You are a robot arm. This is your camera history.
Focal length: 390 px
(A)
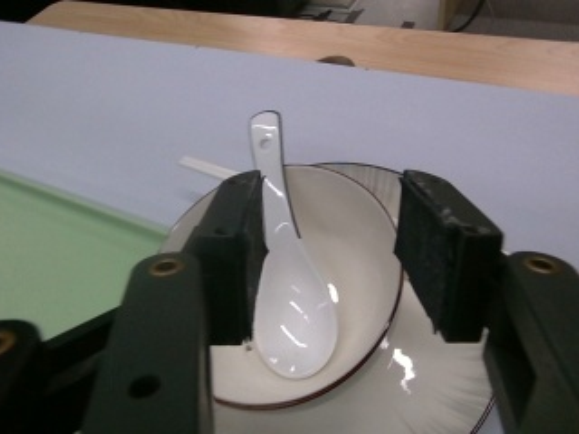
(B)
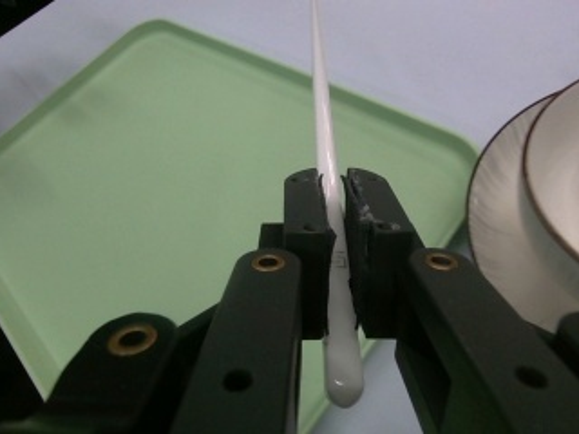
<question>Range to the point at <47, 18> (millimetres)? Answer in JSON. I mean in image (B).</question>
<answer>{"answer_mm": 520}</answer>
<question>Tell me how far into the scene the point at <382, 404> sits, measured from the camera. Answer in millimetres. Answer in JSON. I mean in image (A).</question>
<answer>{"answer_mm": 188}</answer>
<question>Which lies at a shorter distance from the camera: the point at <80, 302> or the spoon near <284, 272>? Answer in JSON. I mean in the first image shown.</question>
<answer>{"answer": "spoon near <284, 272>"}</answer>
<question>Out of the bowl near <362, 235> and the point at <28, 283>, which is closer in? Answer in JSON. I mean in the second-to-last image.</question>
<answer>{"answer": "bowl near <362, 235>"}</answer>
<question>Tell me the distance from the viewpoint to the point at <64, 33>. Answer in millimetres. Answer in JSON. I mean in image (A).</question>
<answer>{"answer_mm": 546}</answer>
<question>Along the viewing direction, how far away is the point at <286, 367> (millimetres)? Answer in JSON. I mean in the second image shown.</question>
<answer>{"answer_mm": 53}</answer>
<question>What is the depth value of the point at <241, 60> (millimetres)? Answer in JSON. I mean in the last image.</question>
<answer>{"answer_mm": 342}</answer>
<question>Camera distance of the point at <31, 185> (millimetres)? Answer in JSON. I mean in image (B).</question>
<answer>{"answer_mm": 343}</answer>
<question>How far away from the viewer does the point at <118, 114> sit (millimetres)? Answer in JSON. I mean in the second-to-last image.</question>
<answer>{"answer_mm": 397}</answer>
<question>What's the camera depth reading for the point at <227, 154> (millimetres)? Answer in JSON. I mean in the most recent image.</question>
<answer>{"answer_mm": 293}</answer>
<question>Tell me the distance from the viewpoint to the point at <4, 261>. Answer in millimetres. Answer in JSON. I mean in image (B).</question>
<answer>{"answer_mm": 306}</answer>
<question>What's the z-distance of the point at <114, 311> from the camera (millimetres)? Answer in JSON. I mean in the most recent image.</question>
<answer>{"answer_mm": 251}</answer>
